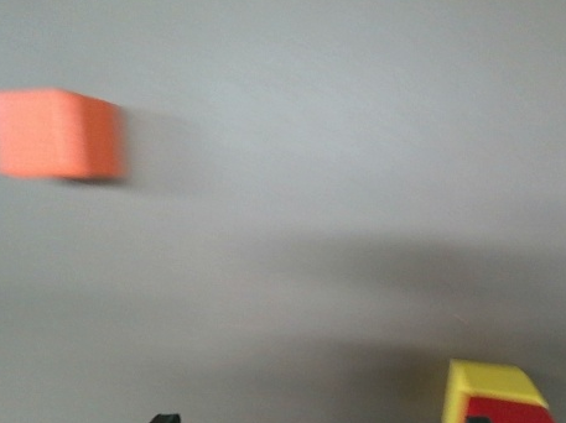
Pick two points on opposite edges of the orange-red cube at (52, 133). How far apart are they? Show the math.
Physical size ≈ 5.1 cm
Edges: (52, 89), (52, 176)
Apparent size = 176 - 89 = 87 px
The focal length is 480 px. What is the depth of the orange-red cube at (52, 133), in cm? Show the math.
Depth = focal length × physical size / apparent size = 480 × 5.1 / 87 = 28.1 cm
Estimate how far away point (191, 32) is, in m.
0.321
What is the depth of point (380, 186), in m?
0.327
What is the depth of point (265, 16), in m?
0.316
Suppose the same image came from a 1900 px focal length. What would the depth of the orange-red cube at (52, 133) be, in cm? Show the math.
Depth = focal length × physical size / apparent size = 1900 × 5.1 / 87 = 111.4 cm
